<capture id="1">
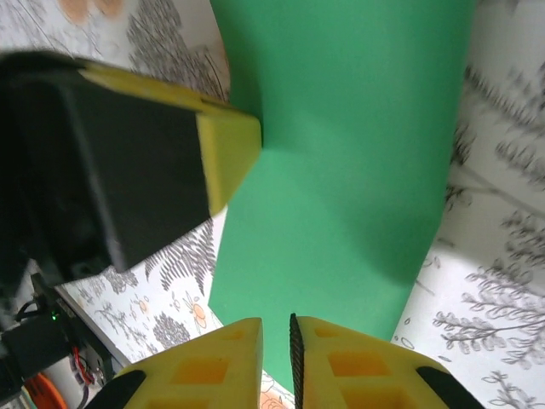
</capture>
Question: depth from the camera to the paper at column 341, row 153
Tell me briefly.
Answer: Depth: 11.4 cm.

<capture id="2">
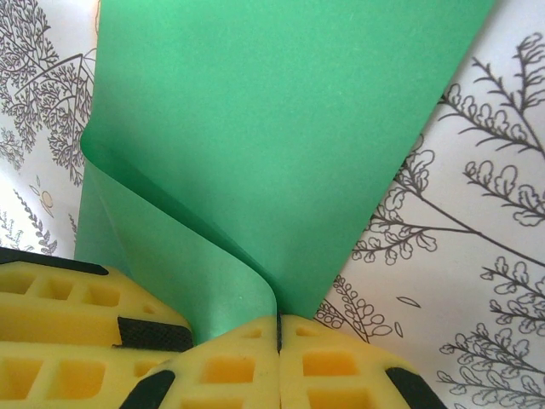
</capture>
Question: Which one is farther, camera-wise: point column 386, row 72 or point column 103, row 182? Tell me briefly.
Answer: Point column 103, row 182 is the farther one.

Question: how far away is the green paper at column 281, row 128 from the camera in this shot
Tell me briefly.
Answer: It's about 7.7 cm away.

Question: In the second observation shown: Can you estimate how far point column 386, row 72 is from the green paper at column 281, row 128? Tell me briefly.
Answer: 2.5 cm

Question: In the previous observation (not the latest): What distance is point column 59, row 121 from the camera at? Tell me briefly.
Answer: 8.6 cm from the camera.

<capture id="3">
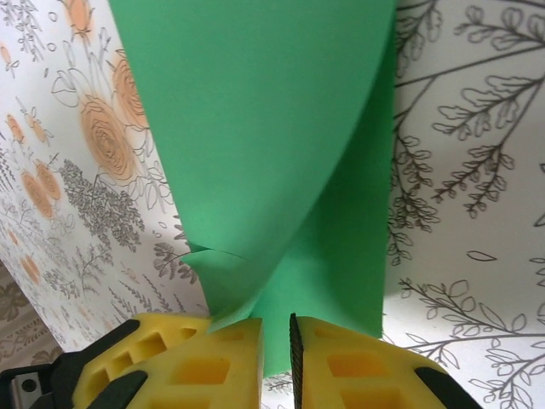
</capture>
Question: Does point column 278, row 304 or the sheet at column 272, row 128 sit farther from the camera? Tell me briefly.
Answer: The more distant is point column 278, row 304.

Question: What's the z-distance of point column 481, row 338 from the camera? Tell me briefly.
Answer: The depth is 8.6 cm.

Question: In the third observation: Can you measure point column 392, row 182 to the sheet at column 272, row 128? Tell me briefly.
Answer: Around 3.6 cm, point to point.

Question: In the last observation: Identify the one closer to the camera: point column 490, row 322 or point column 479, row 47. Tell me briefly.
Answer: That would be point column 479, row 47.

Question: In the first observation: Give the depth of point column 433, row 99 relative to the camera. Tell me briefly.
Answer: Looks like 9.0 cm.

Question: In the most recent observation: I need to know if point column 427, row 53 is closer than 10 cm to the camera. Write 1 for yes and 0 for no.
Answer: 1

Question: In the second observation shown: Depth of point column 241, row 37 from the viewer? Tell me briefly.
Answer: The depth is 7.6 cm.

